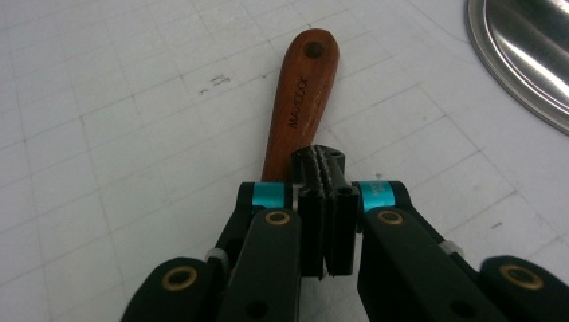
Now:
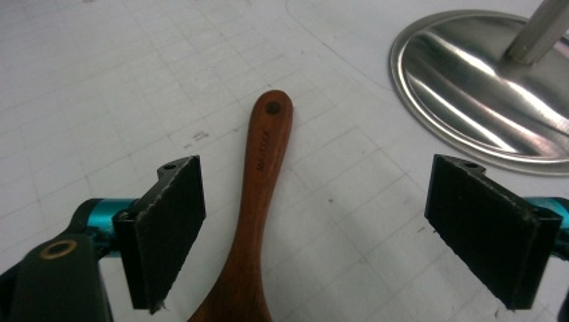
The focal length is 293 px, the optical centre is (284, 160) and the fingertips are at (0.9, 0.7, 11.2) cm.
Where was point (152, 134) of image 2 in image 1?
[162, 74]
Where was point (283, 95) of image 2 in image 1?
[328, 36]
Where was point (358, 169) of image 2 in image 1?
[417, 139]
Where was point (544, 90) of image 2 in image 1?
out of view
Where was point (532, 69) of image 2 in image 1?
out of view
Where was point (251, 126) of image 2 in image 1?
[284, 72]
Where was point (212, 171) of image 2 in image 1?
[231, 124]
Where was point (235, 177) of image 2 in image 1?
[259, 134]
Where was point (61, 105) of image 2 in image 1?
[58, 31]
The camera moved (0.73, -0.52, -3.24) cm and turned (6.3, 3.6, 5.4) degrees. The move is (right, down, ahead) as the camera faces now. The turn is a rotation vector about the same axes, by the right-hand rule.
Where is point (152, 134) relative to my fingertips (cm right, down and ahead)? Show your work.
In image 1: (162, 74)
Lens distortion: small
Corrected for the turn = (162, 74) rotated by (-6.3, -3.6, -5.4) degrees = (137, 119)
Shift in x = 137 - 152 = -15 px
Pixels from centre = 137 - 284 = -147 px
Depth = (focal length · move right - pixels from centre · move ahead) / shift = (293 · 0.73 - (-147) · (-3.24)) / (-15) = (213.89 - 476.28) / (-15) = -262.39 / (-15) = 17.5 cm
Right of the camera = (x - centre x) · depth / focal length = (152 - 284) · 17.5 / 293 = -7.9 cm
Down from the camera = (y - centre y) · depth / focal length = (134 - 160) · 17.5 / 293 = -1.6 cm
From the fingertips = (right, down, depth) - fingertips = (-7.9, -1.6, 17.5) - (0.9, 0.7, 11.2) = (-8.8, -2.3, 6.3) cm
Would closing now pinch that exact spot? no
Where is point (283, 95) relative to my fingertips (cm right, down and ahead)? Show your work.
In image 1: (328, 36)
Lens distortion: small
Corrected for the turn = (328, 36) rotated by (-6.3, -3.6, -5.4) degrees = (298, 70)
Shift in y = 70 - 95 = -25 px
Pixels from centre = 70 - 160 = -90 px
Depth = (focal length · move down - pixels from centre · move ahead) / shift = (293 · (-0.52) - (-90) · (-3.24)) / (-25) = (-152.36 - 291.6) / (-25) = -443.96 / (-25) = 17.8 cm
Right of the camera = (x - centre x) · depth / focal length = (283 - 284) · 17.8 / 293 = -0.1 cm
Down from the camera = (y - centre y) · depth / focal length = (95 - 160) · 17.8 / 293 = -3.9 cm
From the fingertips = (right, down, depth) - fingertips = (-0.1, -3.9, 17.8) - (0.9, 0.7, 11.2) = (-1.0, -4.6, 6.6) cm
Would closing now pinch that exact spot? no
